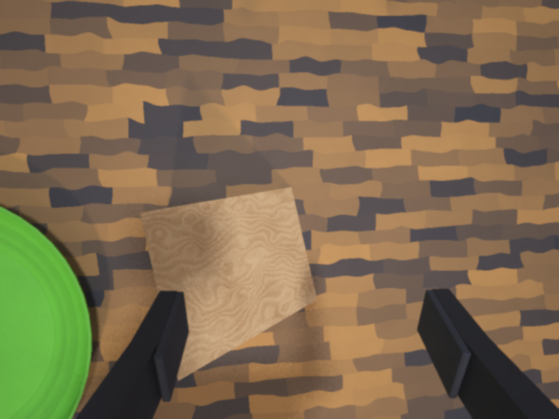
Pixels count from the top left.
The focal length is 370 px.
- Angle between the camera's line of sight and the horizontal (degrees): 82 deg
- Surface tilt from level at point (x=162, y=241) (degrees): 41 deg
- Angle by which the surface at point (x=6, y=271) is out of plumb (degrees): 90 deg
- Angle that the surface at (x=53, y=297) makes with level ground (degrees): 22 deg
